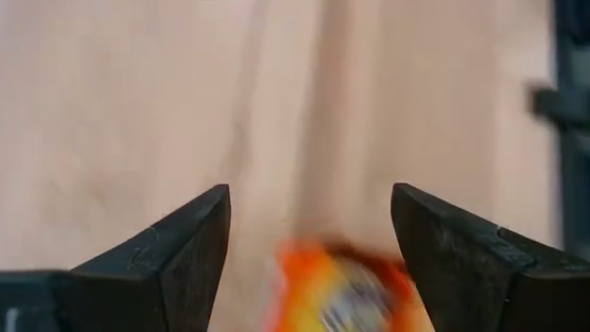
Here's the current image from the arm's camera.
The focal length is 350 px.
1. Would the gripper still be short of the orange-yellow noodle packet after advancing 0.02 metres in the direction it points? Yes or no?
yes
2. Tool frame: the orange-yellow noodle packet's up/down offset from the tool axis, in meters? Roughly is fine. Reply in plain English.
According to the wrist camera, the orange-yellow noodle packet sits relative to the claw's center line at 0.07 metres down.
3. Where is the orange-yellow noodle packet left-right relative to the gripper fingers, and how far, in meters? Roughly is fine. Reply in plain English.
Taken left-right from the claw, the orange-yellow noodle packet is located 0.02 metres right.
